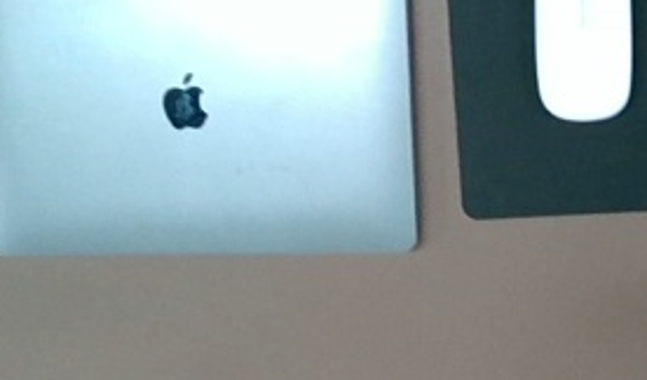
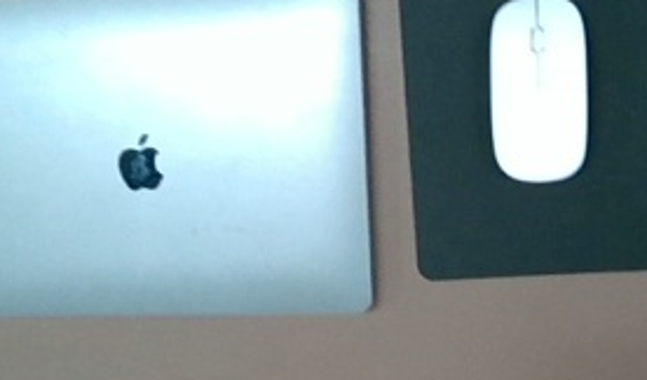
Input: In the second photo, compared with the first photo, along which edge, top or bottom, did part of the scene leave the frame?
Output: bottom
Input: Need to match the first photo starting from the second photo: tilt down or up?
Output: down
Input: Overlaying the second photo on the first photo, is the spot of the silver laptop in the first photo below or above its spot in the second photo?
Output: above
